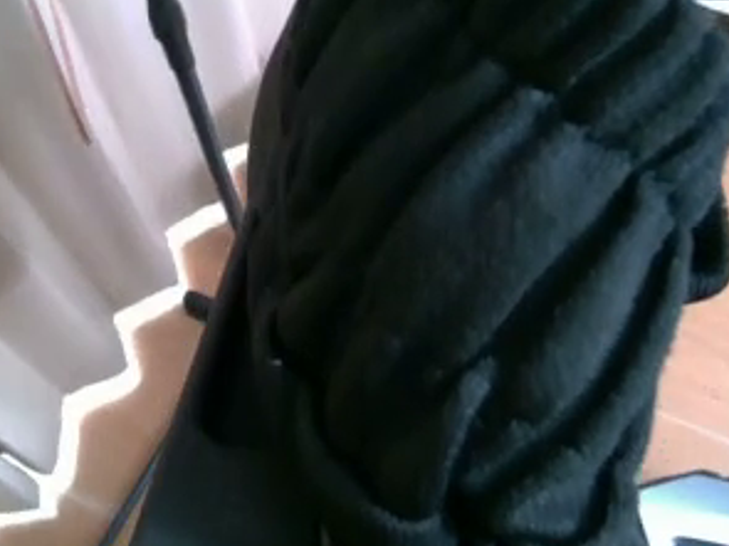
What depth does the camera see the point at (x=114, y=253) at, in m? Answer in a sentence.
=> The distance between the lens and the point at (x=114, y=253) is 1.21 meters.
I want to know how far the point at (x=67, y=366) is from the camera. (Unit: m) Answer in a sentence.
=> The point at (x=67, y=366) has a depth from the camera of 1.22 meters.
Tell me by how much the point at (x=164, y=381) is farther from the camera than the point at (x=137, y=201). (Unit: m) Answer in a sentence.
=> The depth of the point at (x=164, y=381) exceeds that of the point at (x=137, y=201) by 0.19 meters.
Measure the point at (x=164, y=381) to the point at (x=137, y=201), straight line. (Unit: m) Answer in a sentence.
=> The point at (x=137, y=201) lies at a distance from the point at (x=164, y=381) of about 0.36 meters.
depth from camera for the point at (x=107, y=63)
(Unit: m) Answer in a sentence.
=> Looking through the camera, the point at (x=107, y=63) is about 1.00 meters away.
